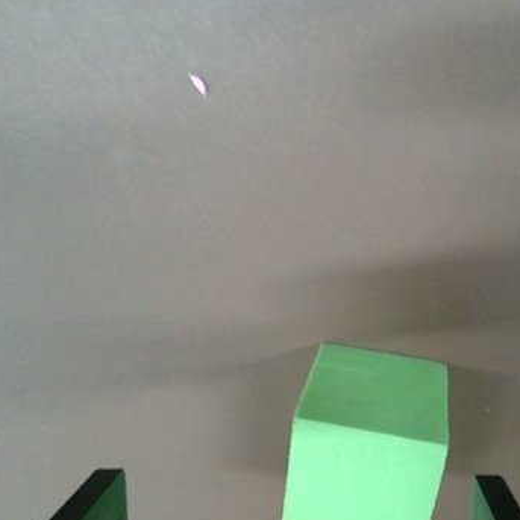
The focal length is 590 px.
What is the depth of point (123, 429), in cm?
30.3
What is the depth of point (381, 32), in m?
0.22
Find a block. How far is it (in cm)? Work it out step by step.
Pixel: (370, 428)
Edges: (291, 433), (442, 463)
Size in pixels = √((442 - 291)² + (463 - 433)²) = 154 px
Real size ≈ 5.9 cm
Depth = focal length · real size / size in pixels = 590 · 5.9 / 154 = 22.6 cm
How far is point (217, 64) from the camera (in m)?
0.23
